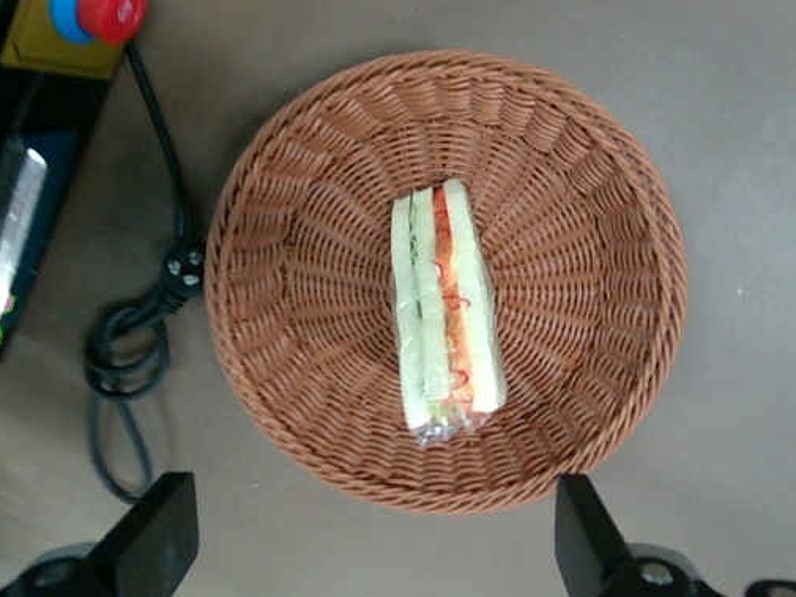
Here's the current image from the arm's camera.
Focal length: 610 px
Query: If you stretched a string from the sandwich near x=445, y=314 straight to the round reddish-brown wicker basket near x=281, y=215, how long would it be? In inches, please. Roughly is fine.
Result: 6 inches
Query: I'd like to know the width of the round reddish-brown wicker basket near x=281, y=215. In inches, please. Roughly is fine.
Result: About 11 inches, judging by the image.
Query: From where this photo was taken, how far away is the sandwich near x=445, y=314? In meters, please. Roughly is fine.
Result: Its depth is about 0.33 meters.
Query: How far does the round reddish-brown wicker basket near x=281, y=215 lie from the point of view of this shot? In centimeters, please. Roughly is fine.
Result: The camera is 40 centimeters from the round reddish-brown wicker basket near x=281, y=215.
